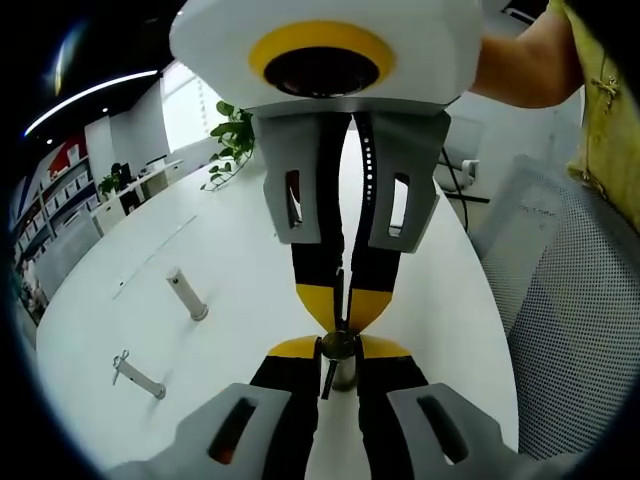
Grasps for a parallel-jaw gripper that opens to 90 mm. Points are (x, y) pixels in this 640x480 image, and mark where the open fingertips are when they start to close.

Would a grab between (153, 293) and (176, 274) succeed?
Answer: No

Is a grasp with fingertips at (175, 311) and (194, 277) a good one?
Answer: Yes

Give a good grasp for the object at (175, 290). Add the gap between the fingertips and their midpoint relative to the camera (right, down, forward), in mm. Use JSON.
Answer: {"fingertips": [[172, 304], [199, 282]], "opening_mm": 42, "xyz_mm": [-161, 54, 181]}

